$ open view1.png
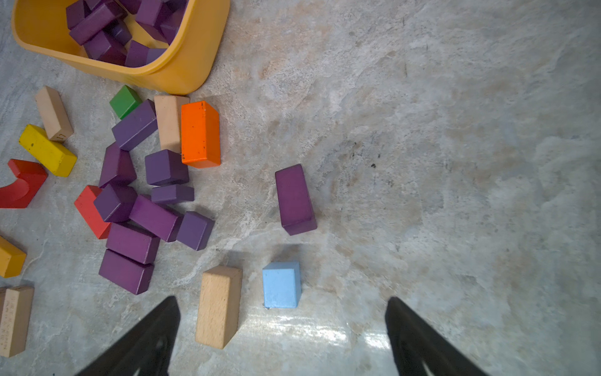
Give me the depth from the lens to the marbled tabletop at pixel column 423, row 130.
approx. 214 millimeters

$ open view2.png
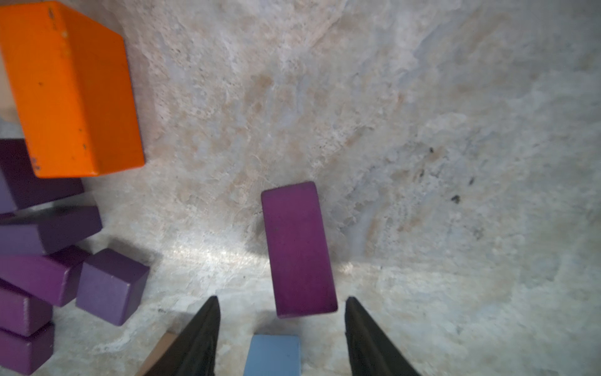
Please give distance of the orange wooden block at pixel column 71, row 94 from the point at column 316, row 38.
approx. 101 millimeters

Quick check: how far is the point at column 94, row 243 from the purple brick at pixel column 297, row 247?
approx. 122 millimeters

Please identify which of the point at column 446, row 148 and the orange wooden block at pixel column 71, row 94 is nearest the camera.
the orange wooden block at pixel column 71, row 94

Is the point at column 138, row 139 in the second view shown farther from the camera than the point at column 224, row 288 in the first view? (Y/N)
N

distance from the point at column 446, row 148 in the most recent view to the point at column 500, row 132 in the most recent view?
approx. 24 millimeters

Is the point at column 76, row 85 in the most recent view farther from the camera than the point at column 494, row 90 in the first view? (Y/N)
N

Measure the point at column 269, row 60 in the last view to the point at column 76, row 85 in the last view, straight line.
approx. 77 millimeters

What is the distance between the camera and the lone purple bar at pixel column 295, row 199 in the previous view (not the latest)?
approx. 214 millimeters

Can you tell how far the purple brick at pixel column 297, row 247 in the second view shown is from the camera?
approx. 97 millimeters

